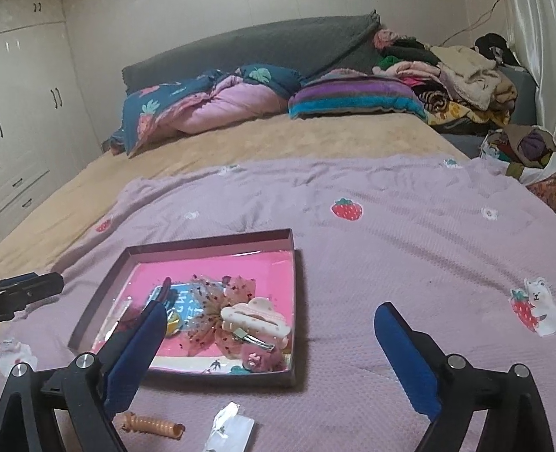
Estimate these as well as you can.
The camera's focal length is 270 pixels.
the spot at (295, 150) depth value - 31.3 in
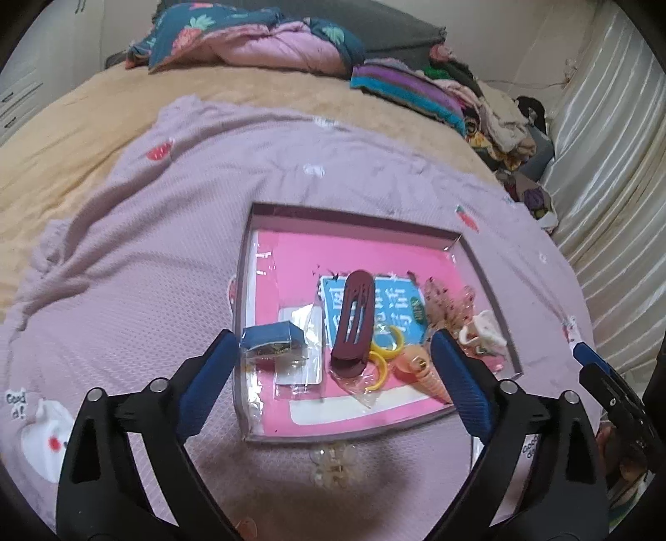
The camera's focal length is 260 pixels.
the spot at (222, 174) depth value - 11.9 in
